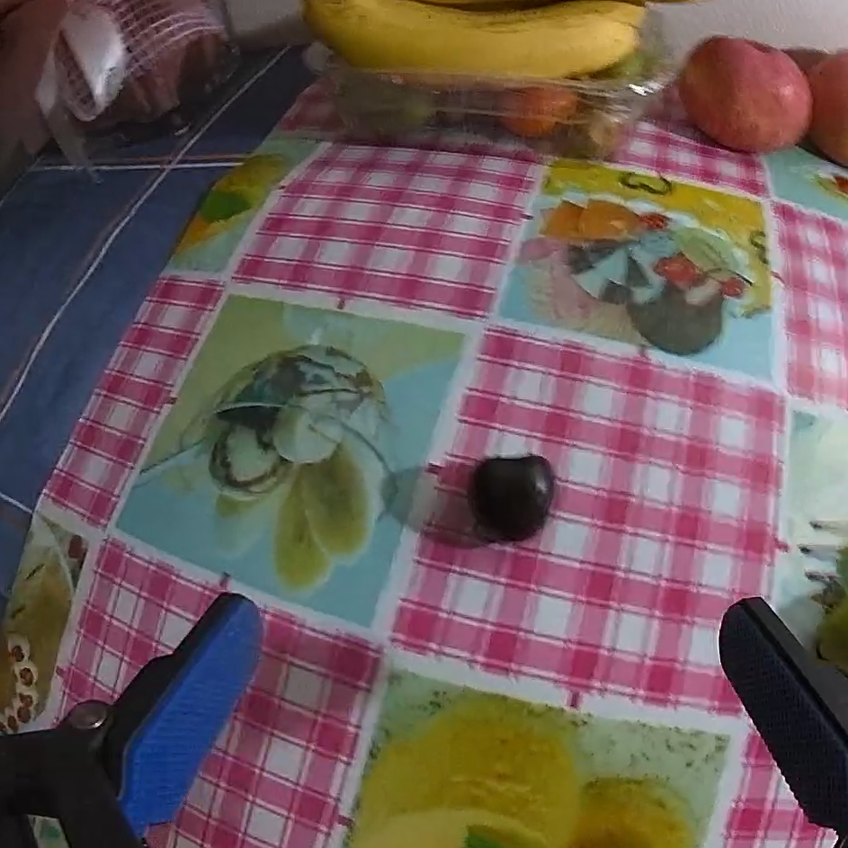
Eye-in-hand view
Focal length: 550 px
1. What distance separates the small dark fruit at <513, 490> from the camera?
16 cm.
